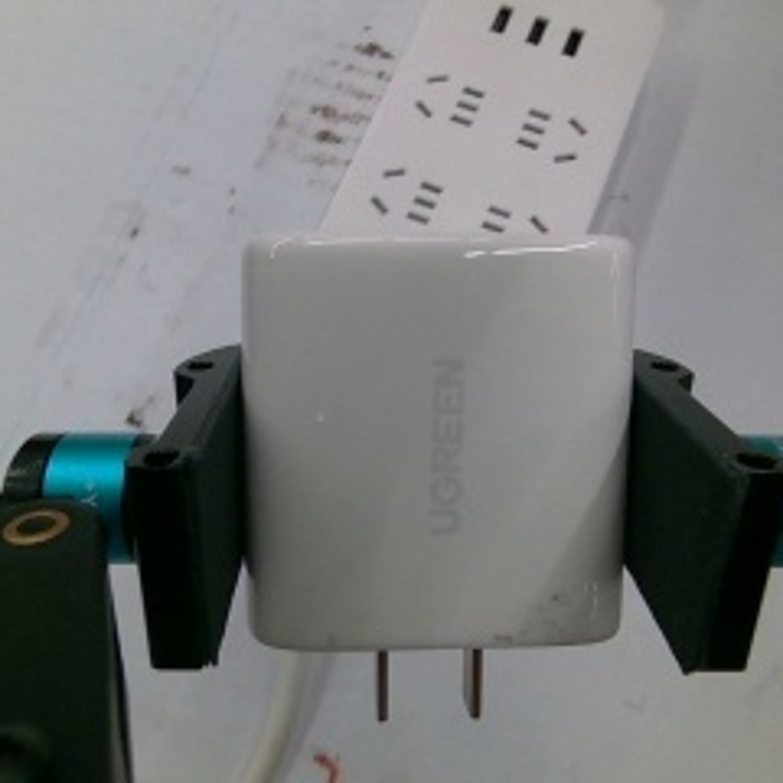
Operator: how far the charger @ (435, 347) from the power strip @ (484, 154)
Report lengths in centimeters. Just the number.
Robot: 18
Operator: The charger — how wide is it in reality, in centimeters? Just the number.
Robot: 5
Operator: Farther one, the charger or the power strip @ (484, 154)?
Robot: power strip
